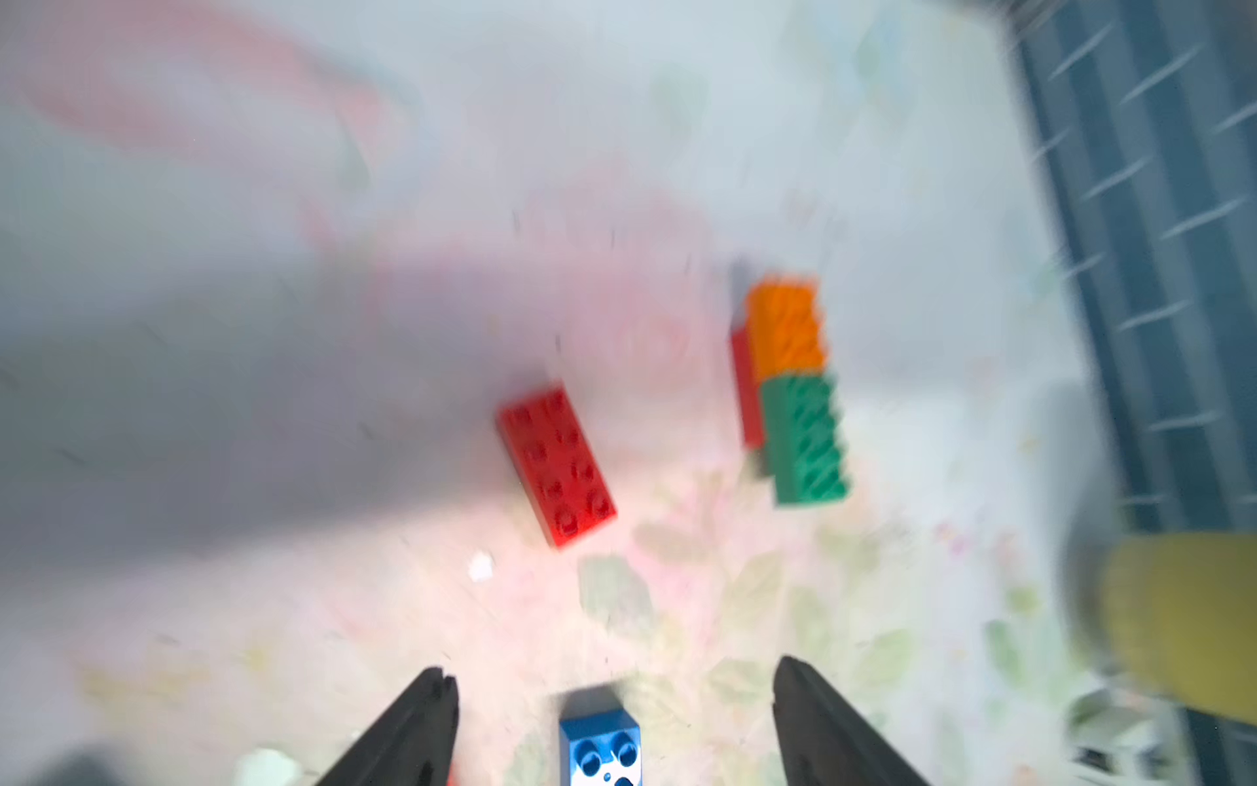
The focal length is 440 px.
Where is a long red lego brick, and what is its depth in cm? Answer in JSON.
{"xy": [539, 427], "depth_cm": 18.6}
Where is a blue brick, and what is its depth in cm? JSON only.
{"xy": [600, 741], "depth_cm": 18.1}
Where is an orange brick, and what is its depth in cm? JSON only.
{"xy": [783, 325], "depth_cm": 20.8}
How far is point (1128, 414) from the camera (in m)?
0.390
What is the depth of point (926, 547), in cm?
27.8
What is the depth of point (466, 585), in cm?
18.6
